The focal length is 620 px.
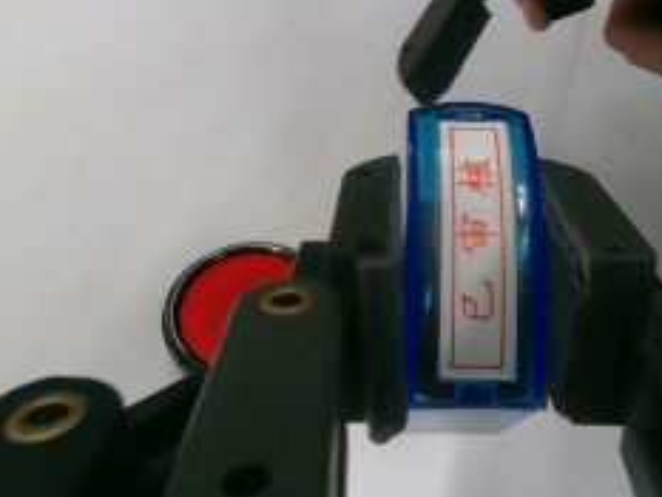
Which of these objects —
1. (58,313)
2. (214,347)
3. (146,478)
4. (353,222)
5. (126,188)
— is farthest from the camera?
(126,188)

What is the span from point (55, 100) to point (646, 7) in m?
0.29

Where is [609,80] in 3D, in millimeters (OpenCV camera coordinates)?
(175, -106, 369)

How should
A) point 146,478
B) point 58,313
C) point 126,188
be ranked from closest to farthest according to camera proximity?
1. point 146,478
2. point 58,313
3. point 126,188

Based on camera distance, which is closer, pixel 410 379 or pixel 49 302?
pixel 410 379

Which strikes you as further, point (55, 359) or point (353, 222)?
point (55, 359)

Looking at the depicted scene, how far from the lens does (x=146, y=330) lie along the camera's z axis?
0.26m

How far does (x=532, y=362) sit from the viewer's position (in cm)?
9.4

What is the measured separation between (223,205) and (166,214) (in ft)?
0.08

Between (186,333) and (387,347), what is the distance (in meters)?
0.17

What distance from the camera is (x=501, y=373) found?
95 millimetres

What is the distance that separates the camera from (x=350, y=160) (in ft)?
1.06

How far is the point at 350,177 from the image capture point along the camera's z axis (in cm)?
11.0

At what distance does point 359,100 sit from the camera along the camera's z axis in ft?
1.15

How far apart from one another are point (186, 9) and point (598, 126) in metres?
0.26

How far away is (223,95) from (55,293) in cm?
14.0

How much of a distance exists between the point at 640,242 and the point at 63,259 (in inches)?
10.05

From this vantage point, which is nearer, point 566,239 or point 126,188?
point 566,239

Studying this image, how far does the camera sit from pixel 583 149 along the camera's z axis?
1.092 ft

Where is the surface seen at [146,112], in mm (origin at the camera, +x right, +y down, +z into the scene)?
(-94, -71, 341)

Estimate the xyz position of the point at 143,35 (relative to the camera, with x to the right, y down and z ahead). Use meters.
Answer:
(-0.107, -0.124, 0.381)

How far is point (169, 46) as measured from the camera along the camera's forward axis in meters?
0.38

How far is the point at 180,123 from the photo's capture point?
33.7 cm
